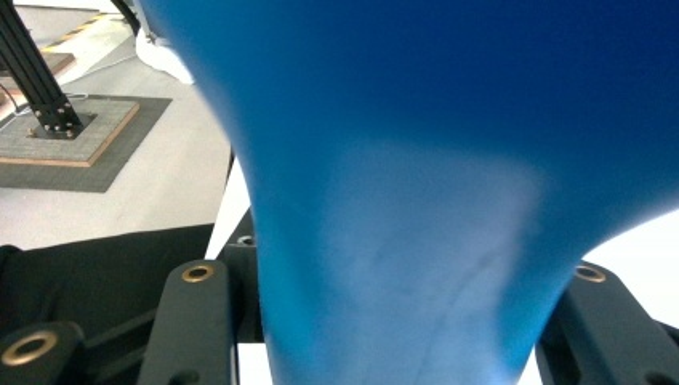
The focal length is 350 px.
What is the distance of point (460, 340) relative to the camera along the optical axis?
67 millimetres

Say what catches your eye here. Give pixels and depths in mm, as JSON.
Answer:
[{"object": "blue bottle", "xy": [401, 199], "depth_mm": 49}]

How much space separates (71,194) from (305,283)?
139.6 centimetres

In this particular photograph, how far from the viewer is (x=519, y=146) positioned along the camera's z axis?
0.042 m

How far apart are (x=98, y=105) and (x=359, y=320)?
1855mm

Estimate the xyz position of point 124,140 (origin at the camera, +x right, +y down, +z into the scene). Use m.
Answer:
(-0.847, -0.203, 1.365)

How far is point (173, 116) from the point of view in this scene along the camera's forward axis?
149.5 cm

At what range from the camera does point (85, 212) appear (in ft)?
3.574

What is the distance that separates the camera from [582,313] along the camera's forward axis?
0.064m

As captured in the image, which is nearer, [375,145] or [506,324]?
[375,145]

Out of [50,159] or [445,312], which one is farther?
[50,159]

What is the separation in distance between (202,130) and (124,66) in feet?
2.637

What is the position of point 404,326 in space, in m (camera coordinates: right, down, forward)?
(0.012, 0.025, 0.065)

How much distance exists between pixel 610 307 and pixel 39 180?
157.0 centimetres

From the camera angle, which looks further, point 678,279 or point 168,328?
point 678,279

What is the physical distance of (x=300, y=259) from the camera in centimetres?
6.0

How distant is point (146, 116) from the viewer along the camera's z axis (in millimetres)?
1490

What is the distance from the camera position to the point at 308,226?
5.5 cm
